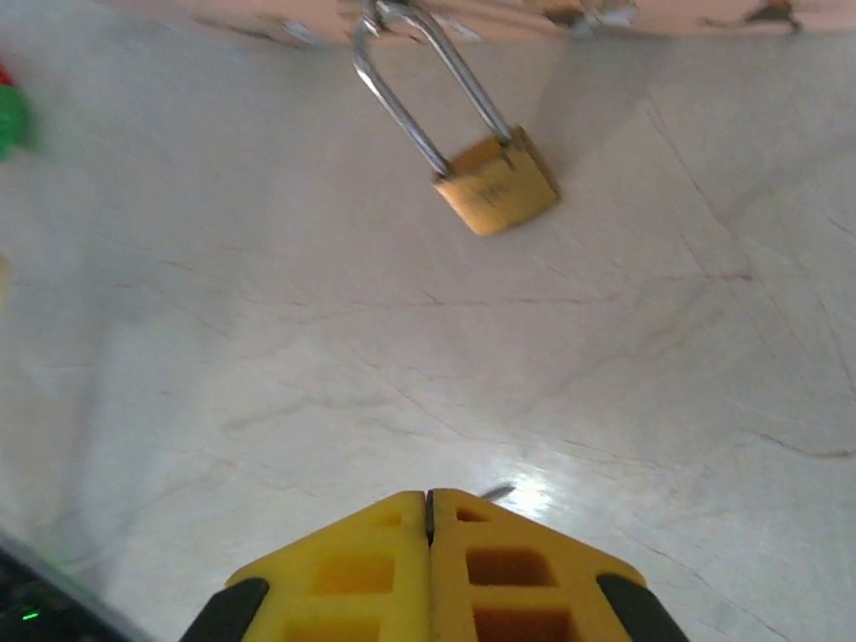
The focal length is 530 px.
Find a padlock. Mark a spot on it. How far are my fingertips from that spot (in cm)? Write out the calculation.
Where the fingertips would meet: pixel (430, 521), depth ≈ 9.3 cm
Padlock: pixel (498, 186), depth ≈ 15.2 cm
Forward = object depth - fingertip depth = 15.2 - 9.3 = 5.9 cm
Right of the fingertips ≈ 2.1 cm
Down from the fingertips ≈ -7.4 cm
Straight-line distance = √(forward² + right² + down²) = √(5.9² + 2.1² + (-7.4)²) = 9.7 cm
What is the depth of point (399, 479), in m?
0.214
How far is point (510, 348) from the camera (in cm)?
18.1
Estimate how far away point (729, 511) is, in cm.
15.7
